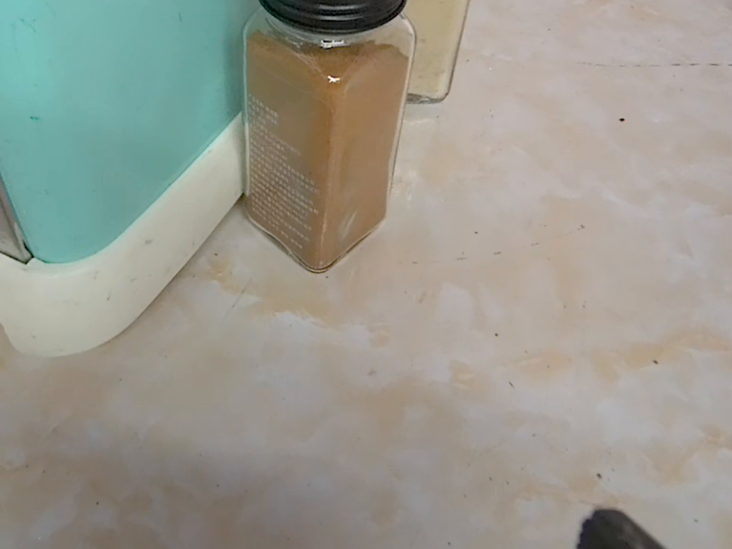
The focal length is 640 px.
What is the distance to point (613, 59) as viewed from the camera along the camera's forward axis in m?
0.336

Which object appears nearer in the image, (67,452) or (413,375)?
(67,452)

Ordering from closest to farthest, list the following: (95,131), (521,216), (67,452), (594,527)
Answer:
(594,527)
(95,131)
(67,452)
(521,216)

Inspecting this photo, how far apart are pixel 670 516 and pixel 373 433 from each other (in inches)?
3.23

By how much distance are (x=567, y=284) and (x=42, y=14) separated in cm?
19.2

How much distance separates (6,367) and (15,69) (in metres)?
0.099

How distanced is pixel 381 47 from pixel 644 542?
0.428 feet

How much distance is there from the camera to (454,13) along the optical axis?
266 mm

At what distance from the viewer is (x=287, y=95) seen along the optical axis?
18.5 centimetres

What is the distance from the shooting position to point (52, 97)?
0.140 metres

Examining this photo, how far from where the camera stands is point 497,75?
1.037 ft

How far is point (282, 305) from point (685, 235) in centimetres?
15.8

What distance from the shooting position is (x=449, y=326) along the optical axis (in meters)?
0.227

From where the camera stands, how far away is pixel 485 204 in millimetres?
263

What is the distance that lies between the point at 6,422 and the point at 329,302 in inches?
4.26

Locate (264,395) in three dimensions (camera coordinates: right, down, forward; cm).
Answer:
(-3.3, 3.4, 20.2)

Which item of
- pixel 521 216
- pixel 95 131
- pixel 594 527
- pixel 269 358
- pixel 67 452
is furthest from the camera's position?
pixel 521 216

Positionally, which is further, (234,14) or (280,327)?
(280,327)

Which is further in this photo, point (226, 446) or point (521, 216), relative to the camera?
point (521, 216)

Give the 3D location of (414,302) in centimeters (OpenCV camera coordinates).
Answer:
(1.5, 0.8, 23.0)

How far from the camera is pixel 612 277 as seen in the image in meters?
0.249

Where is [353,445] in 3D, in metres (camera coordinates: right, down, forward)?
(-0.005, 0.046, 0.198)

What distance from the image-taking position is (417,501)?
0.191 m
